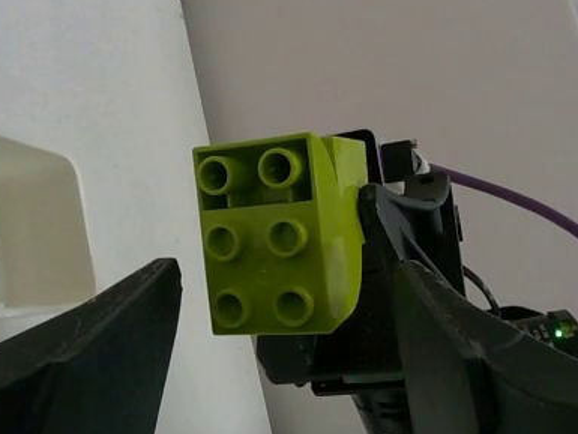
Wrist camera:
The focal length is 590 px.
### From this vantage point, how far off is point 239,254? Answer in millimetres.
140 millimetres.

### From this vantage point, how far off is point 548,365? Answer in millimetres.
78 millimetres.

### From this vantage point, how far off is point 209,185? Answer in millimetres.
142 millimetres.

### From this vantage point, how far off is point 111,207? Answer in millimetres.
524 millimetres.

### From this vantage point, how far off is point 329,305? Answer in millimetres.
137 millimetres.

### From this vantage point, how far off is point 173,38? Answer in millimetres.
805 millimetres.

